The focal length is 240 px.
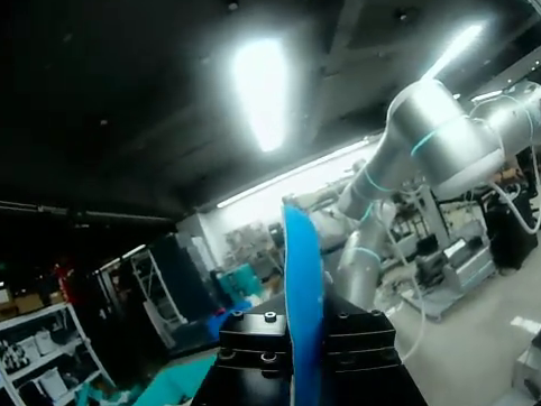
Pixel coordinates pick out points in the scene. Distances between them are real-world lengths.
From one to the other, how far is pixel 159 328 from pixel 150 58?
4211 mm

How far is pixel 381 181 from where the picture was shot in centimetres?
42.4

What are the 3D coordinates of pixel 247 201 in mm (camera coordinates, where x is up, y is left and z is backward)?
(41, 558, -5737)

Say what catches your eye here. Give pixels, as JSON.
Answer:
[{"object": "insole", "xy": [300, 268]}]

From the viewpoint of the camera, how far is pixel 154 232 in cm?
560.6

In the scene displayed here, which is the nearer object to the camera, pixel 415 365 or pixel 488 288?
pixel 415 365

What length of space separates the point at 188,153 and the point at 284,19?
9.338 feet

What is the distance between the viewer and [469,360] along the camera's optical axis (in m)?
0.735

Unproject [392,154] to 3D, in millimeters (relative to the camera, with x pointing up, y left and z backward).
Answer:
(85, -205, -360)

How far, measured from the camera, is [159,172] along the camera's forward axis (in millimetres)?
4307

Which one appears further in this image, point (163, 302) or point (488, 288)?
point (163, 302)

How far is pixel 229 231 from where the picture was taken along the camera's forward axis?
570.8 cm

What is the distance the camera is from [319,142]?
18.148 ft

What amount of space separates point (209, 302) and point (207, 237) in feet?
13.684

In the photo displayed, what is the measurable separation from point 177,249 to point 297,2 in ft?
8.996

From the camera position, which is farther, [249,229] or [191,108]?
[249,229]

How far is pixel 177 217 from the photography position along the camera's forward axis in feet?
18.617

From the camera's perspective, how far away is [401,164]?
14.18 inches
